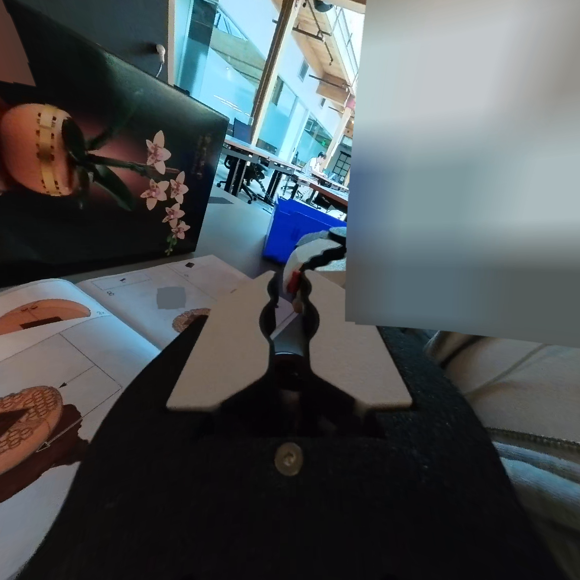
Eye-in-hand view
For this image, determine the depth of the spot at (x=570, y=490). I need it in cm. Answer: 12.1
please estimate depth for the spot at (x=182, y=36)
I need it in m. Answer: 4.206
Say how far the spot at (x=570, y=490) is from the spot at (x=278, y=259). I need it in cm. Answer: 41.7
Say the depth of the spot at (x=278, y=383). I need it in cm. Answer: 21.1
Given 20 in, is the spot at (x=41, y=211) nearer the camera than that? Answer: Yes
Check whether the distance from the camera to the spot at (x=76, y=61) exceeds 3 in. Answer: Yes
